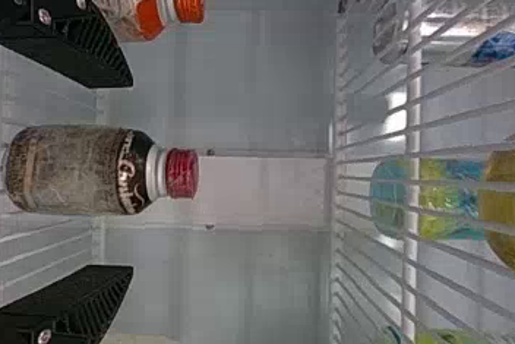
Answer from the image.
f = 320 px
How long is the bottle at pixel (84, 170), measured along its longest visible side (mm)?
Best guess, 132 mm.
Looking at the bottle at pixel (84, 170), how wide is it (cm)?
Maybe 6.2 cm.
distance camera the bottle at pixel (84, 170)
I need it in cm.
That's 21.3 cm.
